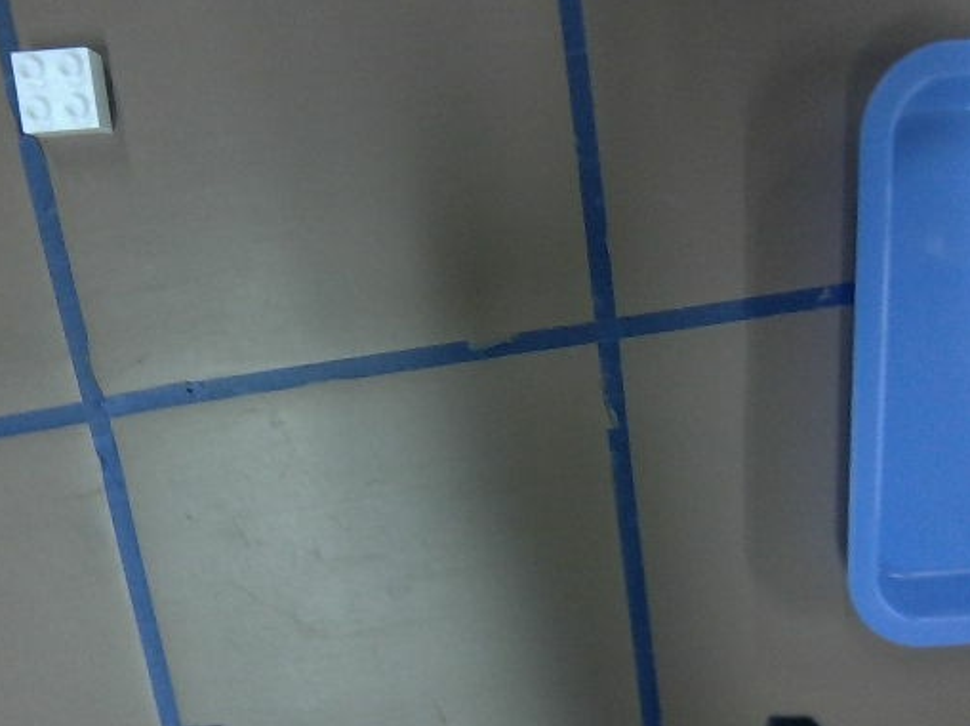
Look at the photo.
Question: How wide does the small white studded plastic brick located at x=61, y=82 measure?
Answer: That'd be about 3.5 centimeters.

